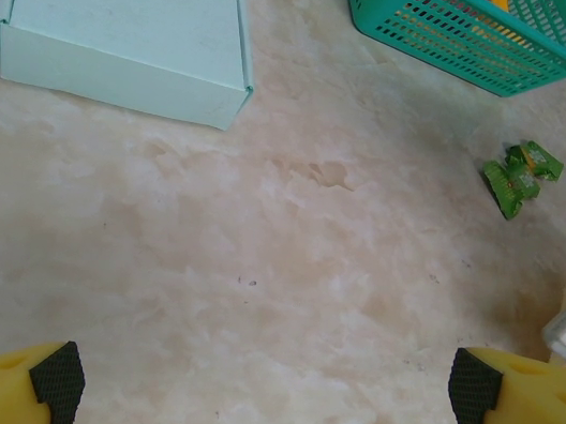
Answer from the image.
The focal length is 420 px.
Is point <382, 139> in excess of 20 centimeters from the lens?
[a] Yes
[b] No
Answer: [a]
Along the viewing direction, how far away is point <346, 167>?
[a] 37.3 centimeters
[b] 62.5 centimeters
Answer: [a]
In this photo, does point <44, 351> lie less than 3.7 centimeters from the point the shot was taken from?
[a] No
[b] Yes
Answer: [a]
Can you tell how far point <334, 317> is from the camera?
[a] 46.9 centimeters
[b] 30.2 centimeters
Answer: [b]
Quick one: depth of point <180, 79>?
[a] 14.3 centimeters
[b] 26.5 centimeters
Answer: [b]
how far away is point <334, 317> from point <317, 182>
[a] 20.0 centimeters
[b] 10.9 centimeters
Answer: [b]
